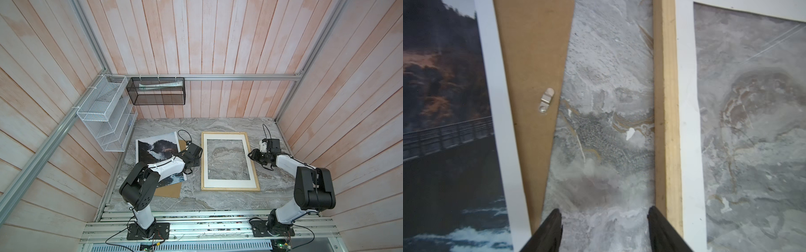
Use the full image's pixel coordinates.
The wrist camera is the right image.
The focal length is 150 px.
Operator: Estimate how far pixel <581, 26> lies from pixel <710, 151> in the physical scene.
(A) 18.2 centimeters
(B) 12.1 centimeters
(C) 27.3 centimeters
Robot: (A)
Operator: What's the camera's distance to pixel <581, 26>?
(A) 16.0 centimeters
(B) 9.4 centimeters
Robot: (A)
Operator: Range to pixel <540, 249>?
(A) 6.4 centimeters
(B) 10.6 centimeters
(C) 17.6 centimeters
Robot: (A)
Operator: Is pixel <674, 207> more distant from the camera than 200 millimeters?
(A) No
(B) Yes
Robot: (A)
